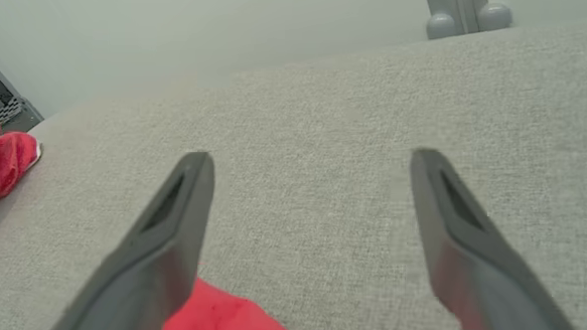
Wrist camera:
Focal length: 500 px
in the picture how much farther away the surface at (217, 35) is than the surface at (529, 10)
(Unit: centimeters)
approximately 19.9 centimetres

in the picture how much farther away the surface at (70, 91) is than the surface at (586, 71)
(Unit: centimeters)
approximately 77.7 centimetres

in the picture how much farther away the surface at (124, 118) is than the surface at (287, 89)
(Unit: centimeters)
approximately 8.1 centimetres

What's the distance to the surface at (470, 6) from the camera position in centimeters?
approximately 63.9 centimetres

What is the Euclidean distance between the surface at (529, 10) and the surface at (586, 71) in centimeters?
approximately 38.3 centimetres

